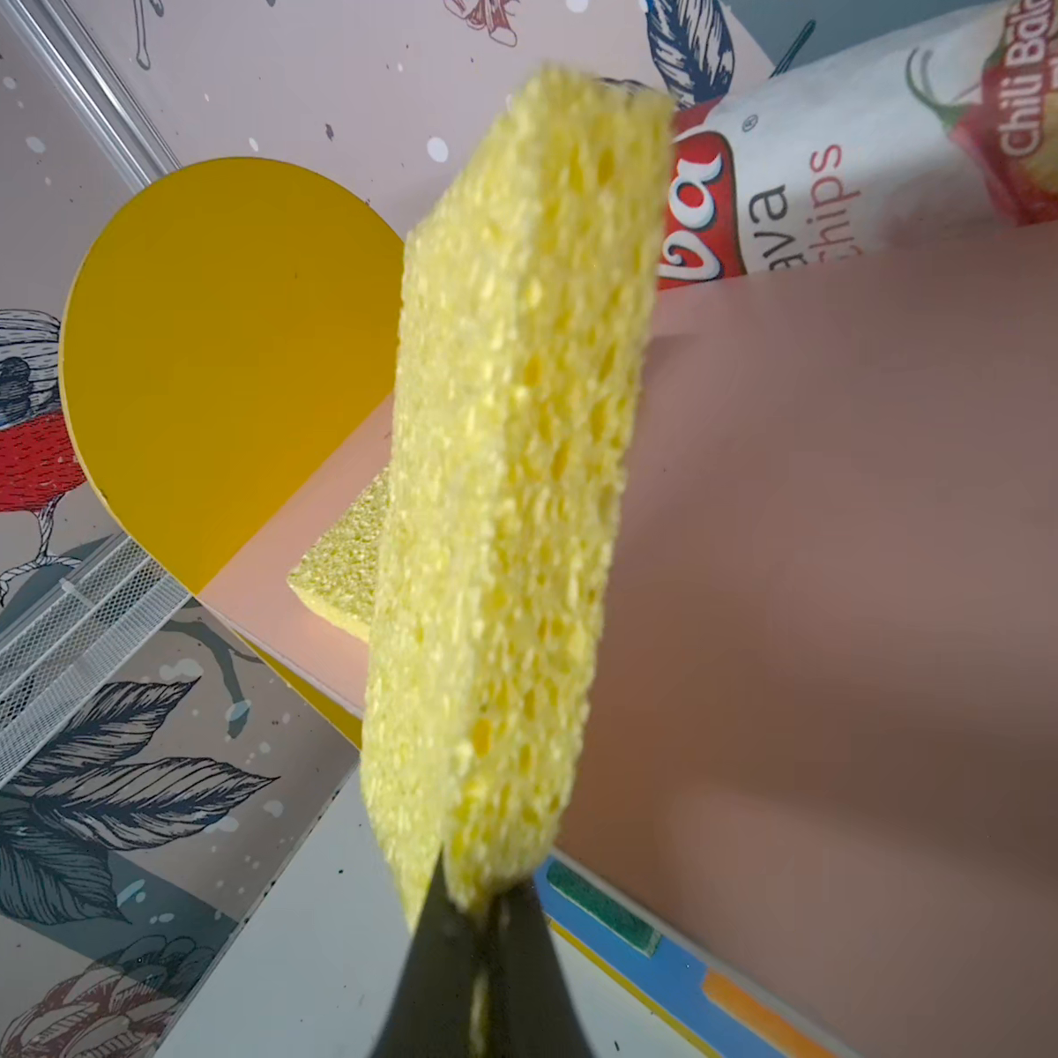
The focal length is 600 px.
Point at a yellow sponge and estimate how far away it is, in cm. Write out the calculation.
Position in the image: (533, 251)
Edge pixels: (458, 905), (553, 71)
Span in pixels = sqrt((553 - 458)**2 + (905 - 71)**2) = 839 px
Physical span ~ 9.2 cm
Depth = focal length * physical span / span in pixels = 600 * 9.2 / 839 = 6.6 cm
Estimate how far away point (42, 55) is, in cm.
51.2
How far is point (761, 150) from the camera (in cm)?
20.2
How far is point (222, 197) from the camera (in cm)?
26.5
